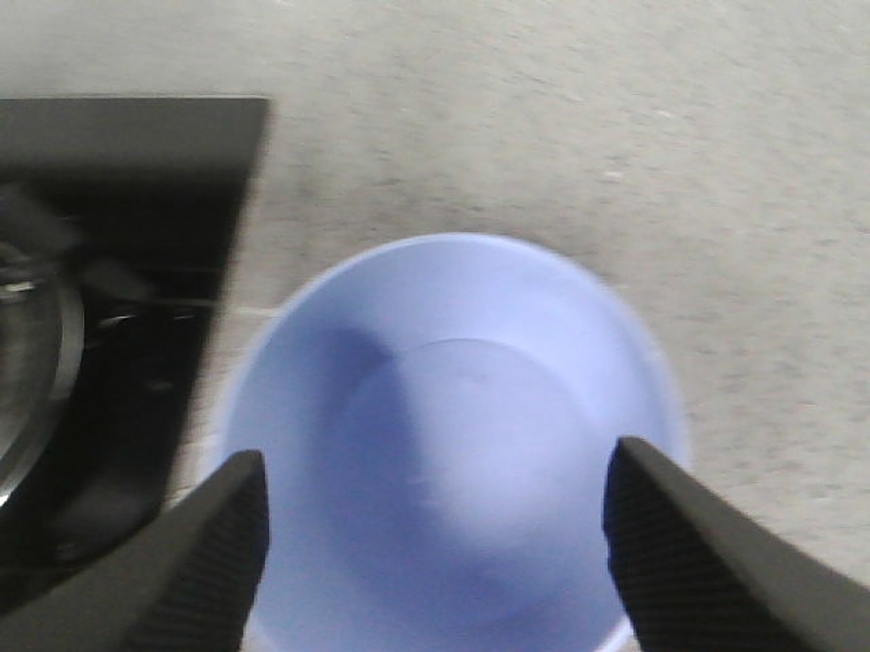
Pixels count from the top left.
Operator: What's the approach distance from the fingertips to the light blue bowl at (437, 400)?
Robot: 148 millimetres
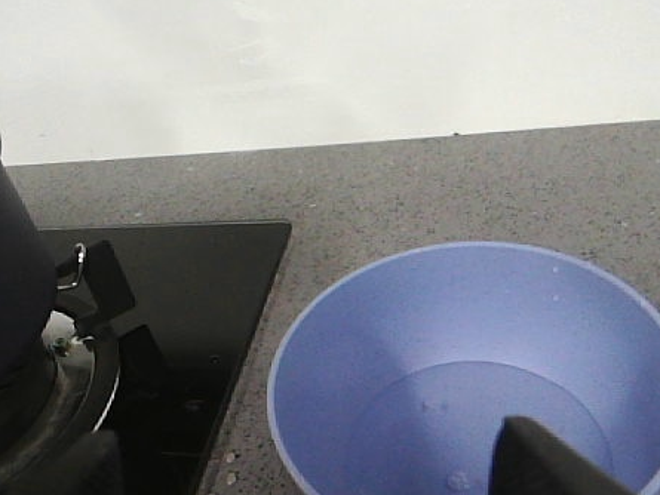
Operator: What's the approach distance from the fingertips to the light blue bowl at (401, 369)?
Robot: 203 millimetres
